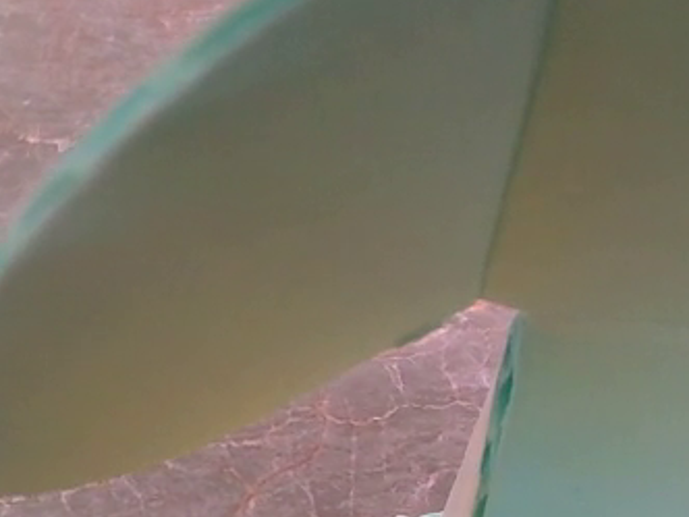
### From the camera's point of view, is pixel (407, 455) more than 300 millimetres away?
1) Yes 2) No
2

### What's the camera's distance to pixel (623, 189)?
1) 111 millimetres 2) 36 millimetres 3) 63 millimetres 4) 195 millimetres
3

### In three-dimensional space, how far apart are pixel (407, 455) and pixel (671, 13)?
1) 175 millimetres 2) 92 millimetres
1

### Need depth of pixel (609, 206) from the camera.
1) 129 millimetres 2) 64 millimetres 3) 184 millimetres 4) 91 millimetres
2

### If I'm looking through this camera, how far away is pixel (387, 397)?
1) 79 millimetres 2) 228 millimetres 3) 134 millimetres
2

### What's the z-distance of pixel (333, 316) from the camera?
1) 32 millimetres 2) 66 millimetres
2

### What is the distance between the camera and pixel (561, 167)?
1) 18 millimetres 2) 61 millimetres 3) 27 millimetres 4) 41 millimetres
2

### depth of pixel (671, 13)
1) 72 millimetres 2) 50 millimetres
2

